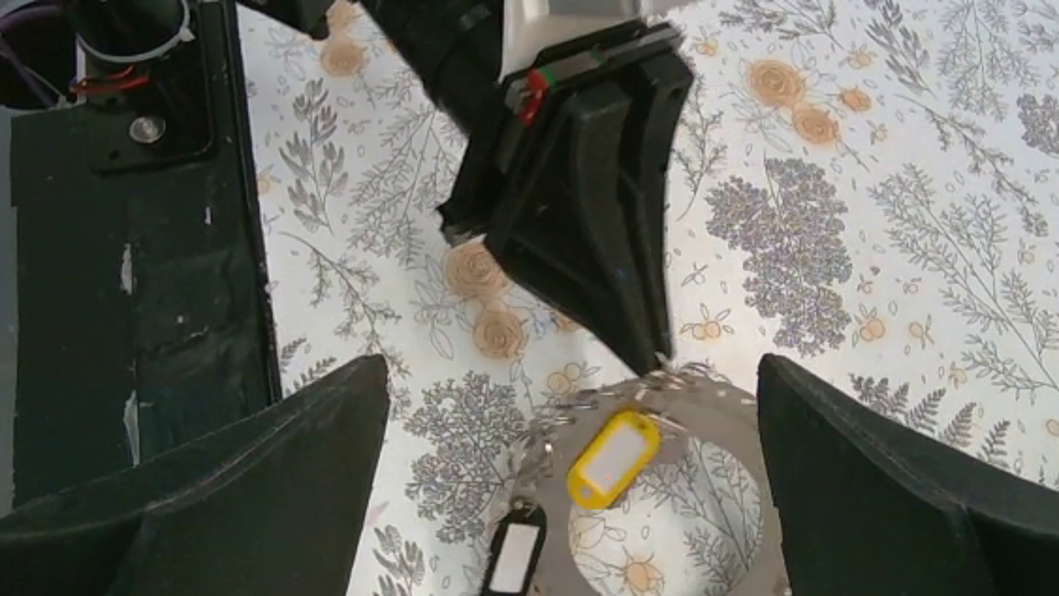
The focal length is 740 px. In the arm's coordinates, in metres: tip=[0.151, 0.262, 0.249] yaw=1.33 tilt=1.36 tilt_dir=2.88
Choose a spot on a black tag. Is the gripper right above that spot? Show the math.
Black tag: at (514, 551)
Going straight down, the gripper lands at: (538, 529)
Gap right in the picture ≈ -0.010 m
Gap up in the picture ≈ -0.009 m
Picture right, in the arm's axes = (cos(yaw), sin(yaw)) = (cos(1.33), sin(1.33)) = (0.238, 0.971)
Picture up, in the arm's axes = (-sin(yaw), cos(yaw)) = (-0.971, 0.238)
Move = gap right * picture right + gap up * picture up = -0.010 * (0.238, 0.971) + (-0.009) * (-0.971, 0.238) = (0.006, -0.012) m
Goal = tip + move = (0.151, 0.262) + (0.006, -0.012) = (0.157, 0.250) m
Length of the move = sqrt(0.006^2 + (-0.012)^2) = 0.013 m
Lined up (within 0.02 m)? 0.013 < 0.02, so yes
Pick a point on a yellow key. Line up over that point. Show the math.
Yellow key: at (627, 442)
Going straight down, the gripper lands at: (538, 529)
Gap right in the picture ≈ 0.041 m
Gap up in the picture ≈ 0.040 m
Picture right, in the arm's axes = (cos(yaw), sin(yaw)) = (cos(1.33), sin(1.33)) = (0.238, 0.971)
Picture up, in the arm's axes = (-sin(yaw), cos(yaw)) = (-0.971, 0.238)
Move = gap right * picture right + gap up * picture up = 0.041 * (0.238, 0.971) + 0.040 * (-0.971, 0.238) = (-0.029, 0.049) m
Goal = tip + move = (0.151, 0.262) + (-0.029, 0.049) = (0.122, 0.311) m
Length of the move = sqrt((-0.029)^2 + 0.049^2) = 0.057 m
Lined up before moving (within 0.02 m)? 0.057 >= 0.02, so no
